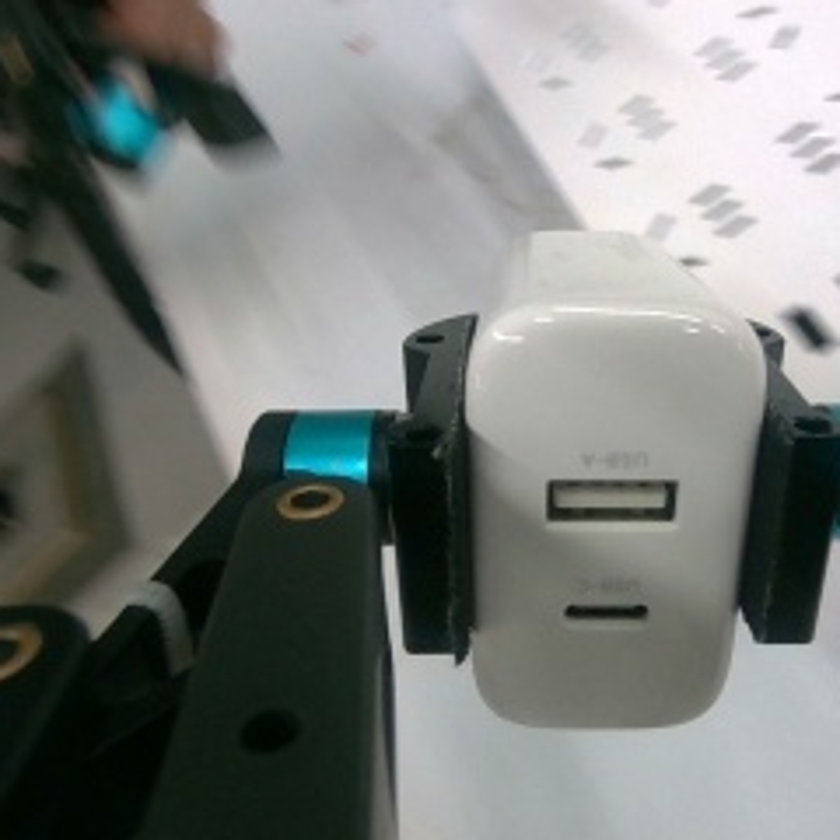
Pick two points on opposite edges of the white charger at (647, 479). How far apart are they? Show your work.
Actual size ≈ 3.1 cm
Opposite edges: (474, 479), (750, 479)
Size in pixels = 750 - 474 = 276 px
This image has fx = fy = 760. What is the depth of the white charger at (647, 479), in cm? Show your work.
Depth = focal length × actual size / size in pixels = 760 × 3.1 / 276 = 8.5 cm
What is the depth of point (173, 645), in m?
0.070
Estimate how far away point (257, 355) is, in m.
0.298
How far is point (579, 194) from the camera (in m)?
0.211
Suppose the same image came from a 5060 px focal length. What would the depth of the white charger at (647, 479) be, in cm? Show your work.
Depth = focal length × actual size / size in pixels = 5060 × 3.1 / 276 = 56.8 cm
